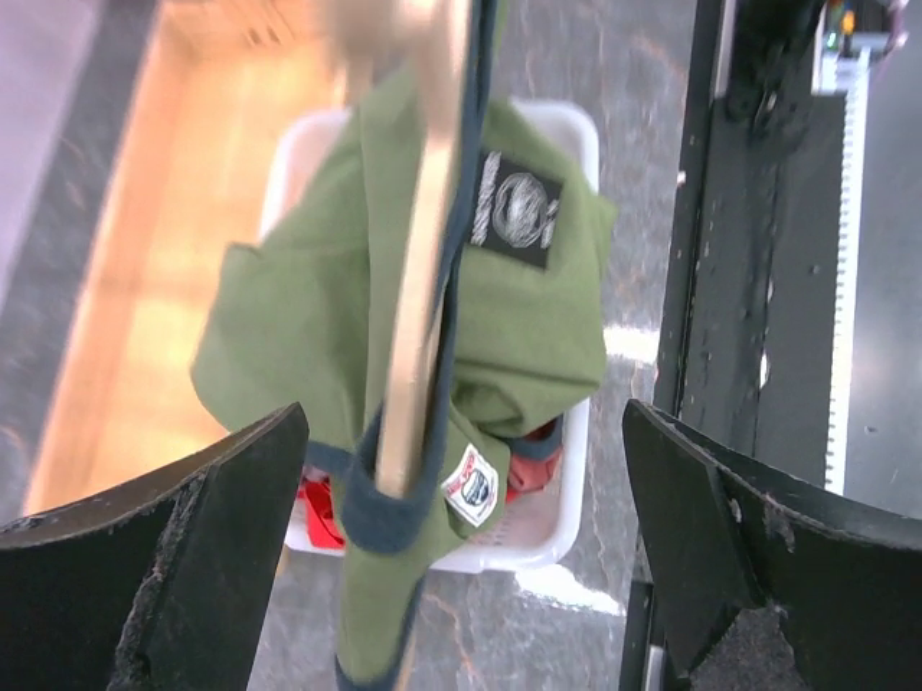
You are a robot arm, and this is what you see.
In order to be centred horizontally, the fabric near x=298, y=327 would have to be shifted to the right.
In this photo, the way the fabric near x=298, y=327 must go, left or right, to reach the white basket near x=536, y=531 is right.
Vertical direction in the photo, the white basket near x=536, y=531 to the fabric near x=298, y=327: up.
